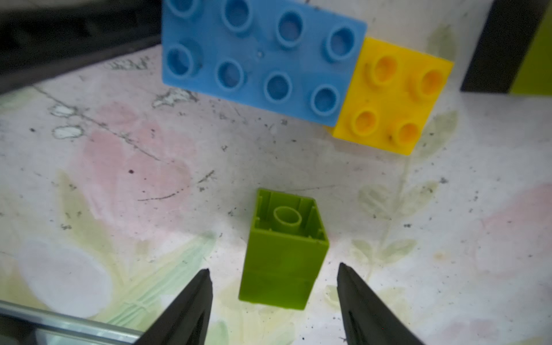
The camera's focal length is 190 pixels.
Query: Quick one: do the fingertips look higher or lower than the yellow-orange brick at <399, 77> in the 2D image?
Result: In the 2D image, the fingertips appear lower than the yellow-orange brick at <399, 77>.
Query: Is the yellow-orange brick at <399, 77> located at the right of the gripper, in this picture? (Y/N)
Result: Y.
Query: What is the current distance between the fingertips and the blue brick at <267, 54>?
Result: Looks like 9.2cm.
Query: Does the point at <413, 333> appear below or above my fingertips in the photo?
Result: The point at <413, 333> appears below the fingertips in the photo.
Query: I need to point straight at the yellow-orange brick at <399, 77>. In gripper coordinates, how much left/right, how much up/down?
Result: Go 4.2cm to the right and 8.5cm up.
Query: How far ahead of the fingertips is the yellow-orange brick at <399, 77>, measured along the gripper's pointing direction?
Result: 1.0cm ahead.
